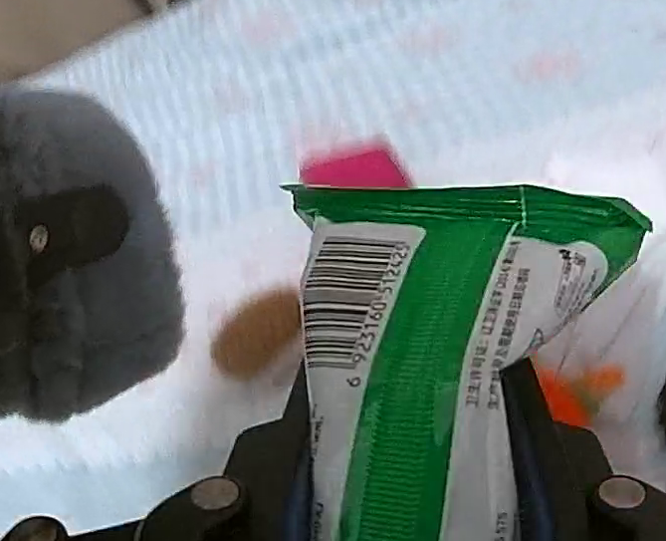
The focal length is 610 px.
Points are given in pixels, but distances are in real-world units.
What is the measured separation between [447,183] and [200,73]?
27.5 centimetres

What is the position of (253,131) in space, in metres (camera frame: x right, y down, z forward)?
(-0.068, -0.115, 0.503)

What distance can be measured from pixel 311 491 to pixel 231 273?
34.1cm

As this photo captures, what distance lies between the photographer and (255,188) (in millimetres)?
466

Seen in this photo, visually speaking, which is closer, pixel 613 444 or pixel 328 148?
pixel 613 444

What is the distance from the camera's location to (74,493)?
0.362 meters

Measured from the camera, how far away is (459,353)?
0.347 ft

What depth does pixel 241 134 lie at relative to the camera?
0.505 meters

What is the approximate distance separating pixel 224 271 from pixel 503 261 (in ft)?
1.085

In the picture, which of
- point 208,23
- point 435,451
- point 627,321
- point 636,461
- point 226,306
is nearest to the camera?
point 435,451

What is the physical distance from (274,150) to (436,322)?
394 mm

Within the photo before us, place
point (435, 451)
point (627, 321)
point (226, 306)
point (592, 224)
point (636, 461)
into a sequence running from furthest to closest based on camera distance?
point (226, 306) > point (627, 321) > point (636, 461) > point (592, 224) > point (435, 451)

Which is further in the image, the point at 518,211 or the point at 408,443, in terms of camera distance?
the point at 518,211

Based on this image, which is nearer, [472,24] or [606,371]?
[606,371]

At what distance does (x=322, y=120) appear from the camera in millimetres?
487

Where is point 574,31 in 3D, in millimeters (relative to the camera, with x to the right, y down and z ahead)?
(200, -199, 457)

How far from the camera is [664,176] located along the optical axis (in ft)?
1.178

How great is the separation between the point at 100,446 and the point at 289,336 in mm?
150

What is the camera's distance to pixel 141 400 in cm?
38.9

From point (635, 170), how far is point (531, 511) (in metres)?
0.347

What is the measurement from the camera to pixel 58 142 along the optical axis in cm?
15.7

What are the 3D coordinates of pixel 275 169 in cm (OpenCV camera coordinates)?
(-4.5, -7.7, 47.1)

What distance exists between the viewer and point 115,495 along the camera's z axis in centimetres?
35.4
